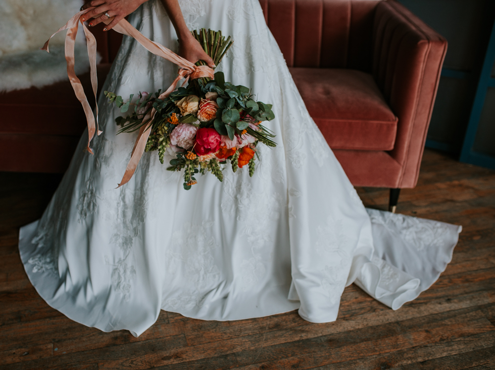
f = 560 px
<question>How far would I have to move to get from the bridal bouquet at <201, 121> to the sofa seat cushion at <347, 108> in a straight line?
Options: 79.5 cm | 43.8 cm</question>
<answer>79.5 cm</answer>
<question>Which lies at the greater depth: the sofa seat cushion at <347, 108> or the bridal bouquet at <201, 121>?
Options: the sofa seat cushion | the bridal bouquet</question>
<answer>the sofa seat cushion</answer>
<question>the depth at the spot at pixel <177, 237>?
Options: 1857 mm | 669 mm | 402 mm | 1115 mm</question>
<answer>1857 mm</answer>
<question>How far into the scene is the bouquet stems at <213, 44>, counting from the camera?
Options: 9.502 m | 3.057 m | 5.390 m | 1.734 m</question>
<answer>1.734 m</answer>
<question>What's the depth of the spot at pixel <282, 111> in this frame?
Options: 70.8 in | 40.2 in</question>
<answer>70.8 in</answer>
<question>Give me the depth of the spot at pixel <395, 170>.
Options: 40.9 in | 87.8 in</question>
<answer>87.8 in</answer>
